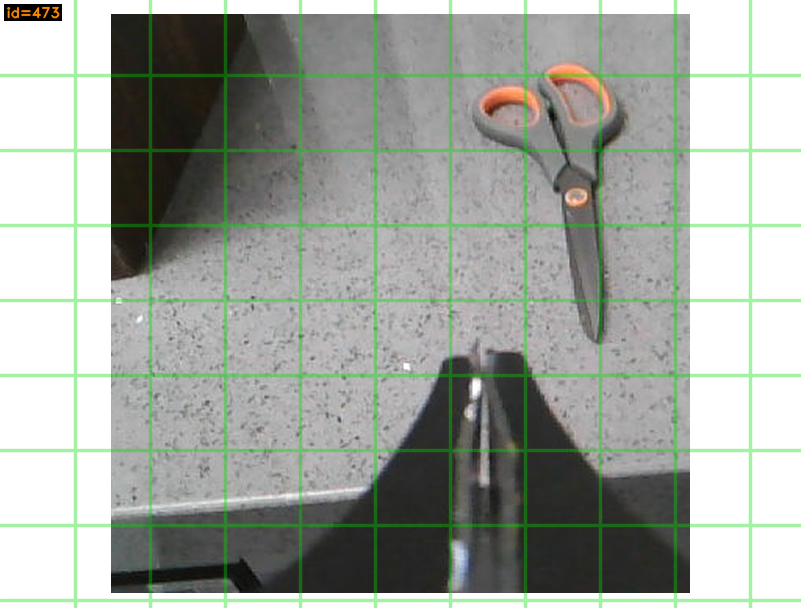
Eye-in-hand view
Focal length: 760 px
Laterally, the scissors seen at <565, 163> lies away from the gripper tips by 0.04 m right.
